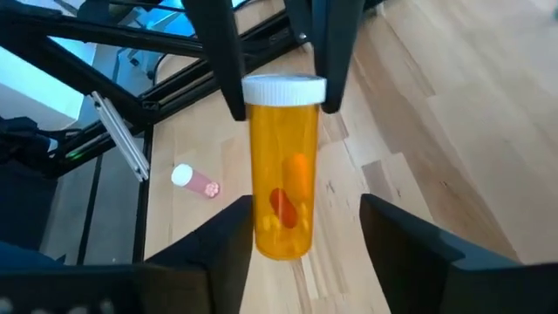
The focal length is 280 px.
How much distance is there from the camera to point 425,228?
7.5cm

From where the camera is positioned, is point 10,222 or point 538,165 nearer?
point 538,165

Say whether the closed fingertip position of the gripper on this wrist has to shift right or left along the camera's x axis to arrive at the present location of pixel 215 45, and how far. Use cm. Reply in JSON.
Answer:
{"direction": "left", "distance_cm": 3.2}

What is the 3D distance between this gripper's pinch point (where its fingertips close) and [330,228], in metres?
0.190

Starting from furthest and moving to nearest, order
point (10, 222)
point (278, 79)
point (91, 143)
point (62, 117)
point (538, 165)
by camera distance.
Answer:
point (62, 117)
point (10, 222)
point (91, 143)
point (538, 165)
point (278, 79)

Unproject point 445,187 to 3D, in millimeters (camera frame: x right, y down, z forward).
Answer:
(147, 27, 256)

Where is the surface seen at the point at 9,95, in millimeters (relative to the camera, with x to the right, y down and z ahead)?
(-2169, -483, 2194)

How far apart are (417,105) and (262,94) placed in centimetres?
26.6

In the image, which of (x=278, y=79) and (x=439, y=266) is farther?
(x=278, y=79)

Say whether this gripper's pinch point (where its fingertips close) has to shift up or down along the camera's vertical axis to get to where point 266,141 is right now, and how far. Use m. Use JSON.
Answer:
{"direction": "up", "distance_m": 0.023}

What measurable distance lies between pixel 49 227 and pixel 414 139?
2539 mm

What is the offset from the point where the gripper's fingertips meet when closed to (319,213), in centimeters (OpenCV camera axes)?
(2.6, 4.1, 19.1)

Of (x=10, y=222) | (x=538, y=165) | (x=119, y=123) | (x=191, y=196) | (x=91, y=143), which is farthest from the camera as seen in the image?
(x=10, y=222)

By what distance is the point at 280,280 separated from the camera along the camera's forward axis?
0.943 ft

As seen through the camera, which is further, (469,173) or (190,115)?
(190,115)

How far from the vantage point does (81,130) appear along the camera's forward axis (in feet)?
1.876

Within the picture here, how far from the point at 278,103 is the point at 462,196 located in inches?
9.20

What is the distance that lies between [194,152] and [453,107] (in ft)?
1.117

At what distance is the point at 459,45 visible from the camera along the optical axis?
1.008 ft

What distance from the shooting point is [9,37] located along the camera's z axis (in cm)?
33.2

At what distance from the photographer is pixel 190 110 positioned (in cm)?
47.3

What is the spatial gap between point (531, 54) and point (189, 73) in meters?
0.457

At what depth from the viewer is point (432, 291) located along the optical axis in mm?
64

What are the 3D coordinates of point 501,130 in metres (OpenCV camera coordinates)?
(0.197, -0.024, 0.254)

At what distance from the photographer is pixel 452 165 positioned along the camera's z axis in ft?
0.856

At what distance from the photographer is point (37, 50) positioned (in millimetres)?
352

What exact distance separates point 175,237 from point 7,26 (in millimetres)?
315
